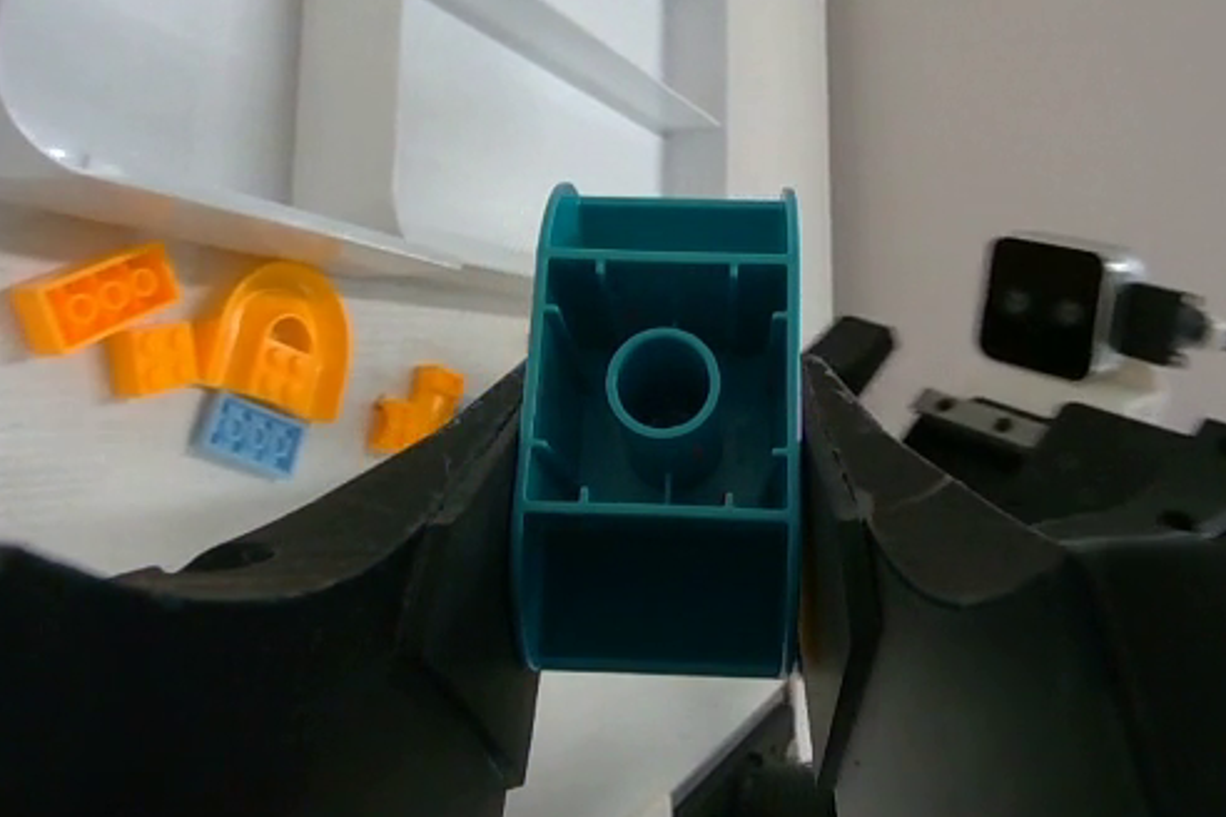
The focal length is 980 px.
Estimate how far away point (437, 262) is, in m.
0.274
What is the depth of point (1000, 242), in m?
0.298
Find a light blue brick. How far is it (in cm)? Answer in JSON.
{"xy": [242, 434], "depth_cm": 25.6}
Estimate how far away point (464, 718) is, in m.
0.085
